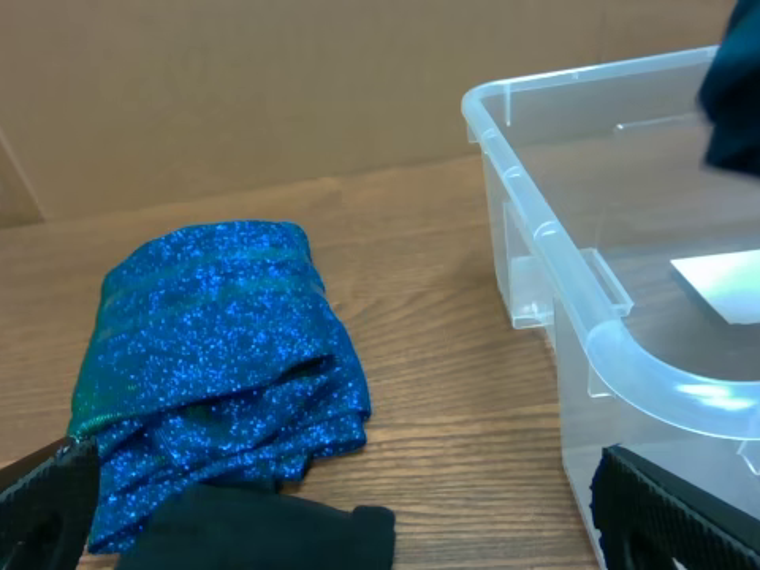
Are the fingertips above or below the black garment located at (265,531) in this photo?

The fingertips appear above the black garment located at (265,531) in the photo.

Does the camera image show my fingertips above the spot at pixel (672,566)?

Yes.

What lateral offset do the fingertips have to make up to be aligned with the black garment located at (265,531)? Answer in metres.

It comes to 0.034 metres left.

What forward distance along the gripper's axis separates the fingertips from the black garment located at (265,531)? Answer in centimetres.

8.2 centimetres.

